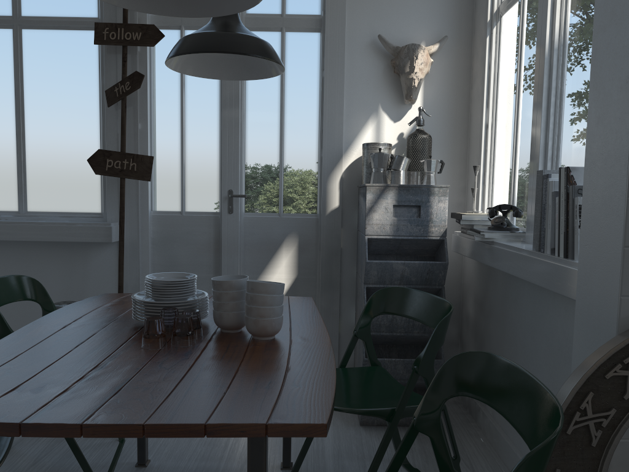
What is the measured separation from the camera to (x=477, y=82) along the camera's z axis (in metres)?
3.72

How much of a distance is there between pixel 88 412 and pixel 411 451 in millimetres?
2264

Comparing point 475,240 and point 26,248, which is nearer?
point 475,240

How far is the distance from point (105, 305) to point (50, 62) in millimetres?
2328

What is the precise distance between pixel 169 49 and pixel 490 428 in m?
3.33

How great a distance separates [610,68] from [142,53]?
3140mm

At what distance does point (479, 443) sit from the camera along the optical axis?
3.23 meters

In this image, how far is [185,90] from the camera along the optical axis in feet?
12.9

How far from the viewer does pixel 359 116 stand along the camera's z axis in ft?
12.8

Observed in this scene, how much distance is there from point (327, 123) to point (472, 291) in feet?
5.11

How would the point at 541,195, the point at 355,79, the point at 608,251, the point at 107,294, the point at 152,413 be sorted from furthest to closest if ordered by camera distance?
the point at 355,79 → the point at 107,294 → the point at 541,195 → the point at 608,251 → the point at 152,413

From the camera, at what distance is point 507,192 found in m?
3.28

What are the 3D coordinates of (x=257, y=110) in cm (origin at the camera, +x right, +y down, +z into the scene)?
(-41, -98, 395)

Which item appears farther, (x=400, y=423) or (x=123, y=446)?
(x=400, y=423)

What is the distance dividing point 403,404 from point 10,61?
3.64m

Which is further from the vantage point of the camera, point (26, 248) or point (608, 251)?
point (26, 248)

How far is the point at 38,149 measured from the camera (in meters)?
3.98

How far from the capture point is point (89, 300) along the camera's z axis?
2.60 meters

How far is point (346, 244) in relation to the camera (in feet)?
13.1

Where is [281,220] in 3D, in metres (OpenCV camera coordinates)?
(-0.25, -0.18, 4.01)

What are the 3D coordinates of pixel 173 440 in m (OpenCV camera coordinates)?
(-0.82, 1.14, 3.18)

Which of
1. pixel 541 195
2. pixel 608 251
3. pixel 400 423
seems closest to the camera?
pixel 608 251

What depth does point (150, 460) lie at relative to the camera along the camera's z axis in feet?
9.63
